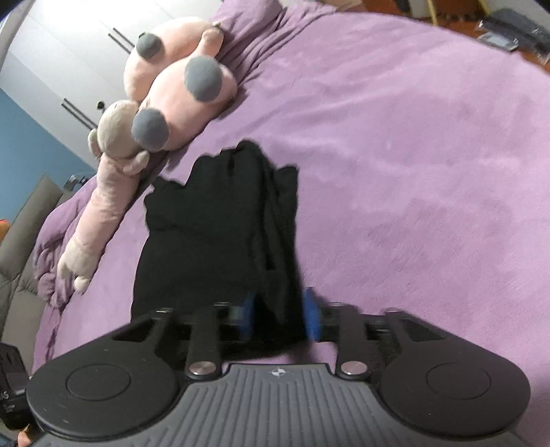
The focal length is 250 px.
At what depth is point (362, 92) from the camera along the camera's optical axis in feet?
0.82

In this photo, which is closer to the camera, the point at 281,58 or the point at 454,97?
the point at 454,97

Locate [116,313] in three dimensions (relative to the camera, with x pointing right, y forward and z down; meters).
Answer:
(-0.295, 0.386, 0.149)

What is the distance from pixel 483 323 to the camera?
0.285 feet

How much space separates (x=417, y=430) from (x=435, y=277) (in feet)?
0.34

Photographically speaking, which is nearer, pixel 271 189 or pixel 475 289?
pixel 475 289

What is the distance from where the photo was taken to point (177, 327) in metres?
0.08

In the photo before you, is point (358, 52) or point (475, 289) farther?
point (358, 52)

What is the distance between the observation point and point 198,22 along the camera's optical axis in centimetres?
52.0

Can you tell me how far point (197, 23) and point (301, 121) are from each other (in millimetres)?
568

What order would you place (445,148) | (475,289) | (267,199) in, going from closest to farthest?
(475,289), (445,148), (267,199)

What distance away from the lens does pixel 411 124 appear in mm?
186

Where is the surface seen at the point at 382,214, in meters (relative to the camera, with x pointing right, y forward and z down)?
(0.071, 0.165, -0.012)

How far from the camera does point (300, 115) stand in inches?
11.74

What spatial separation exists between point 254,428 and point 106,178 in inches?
30.14

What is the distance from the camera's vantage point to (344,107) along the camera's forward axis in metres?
0.25

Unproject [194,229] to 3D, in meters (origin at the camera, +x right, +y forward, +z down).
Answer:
(-0.072, 0.216, -0.002)

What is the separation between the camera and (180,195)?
0.25 m

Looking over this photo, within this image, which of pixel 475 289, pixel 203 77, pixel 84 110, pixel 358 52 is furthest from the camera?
pixel 84 110

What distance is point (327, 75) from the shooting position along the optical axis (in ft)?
1.04

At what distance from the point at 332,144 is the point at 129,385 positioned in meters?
0.24

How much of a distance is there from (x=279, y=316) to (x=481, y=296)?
10.9 centimetres

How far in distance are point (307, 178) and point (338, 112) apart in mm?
93
